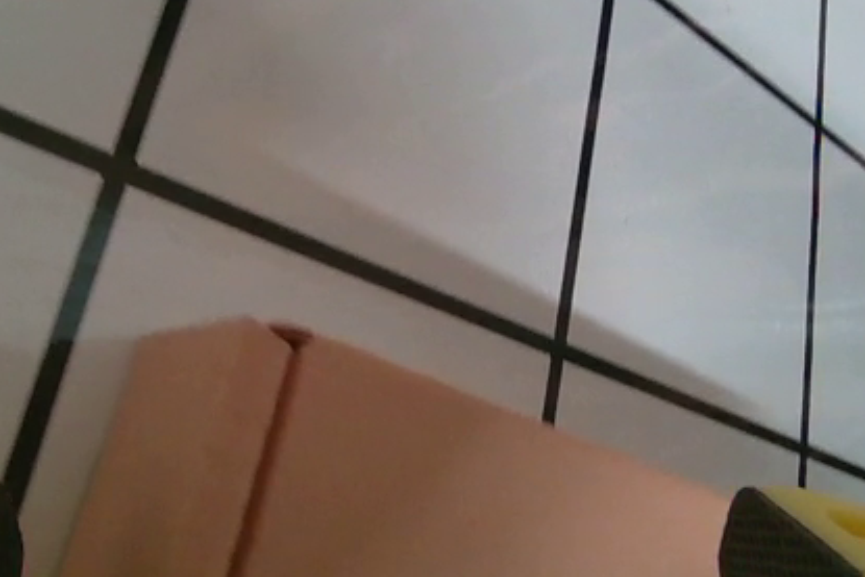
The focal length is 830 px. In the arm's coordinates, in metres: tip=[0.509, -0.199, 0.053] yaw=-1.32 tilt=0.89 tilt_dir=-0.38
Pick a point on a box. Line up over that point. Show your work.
Box: pixel (426, 550)
Going straight down, the gripper lands at: (360, 521)
Gap right in the image: about 0.010 m
Gap up in the image: about -0.005 m
Image right, in the arm's axes = (cos(yaw), sin(yaw)) = (cos(-1.32), sin(-1.32)) = (0.248, -0.969)
Image up, in the arm's axes = (-sin(yaw), cos(yaw)) = (0.969, 0.248)
Move = gap right * image right + gap up * image up = 0.010 * (0.248, -0.969) + (-0.005) * (0.969, 0.248) = (-0.002, -0.011) m
New position = tip + move = (0.509, -0.199) + (-0.002, -0.011) = (0.507, -0.210) m
Length of the move = sqrt((-0.002)^2 + (-0.011)^2) = 0.011 m
Lined up before the move (within 0.02 m)? 0.011 < 0.02, so yes
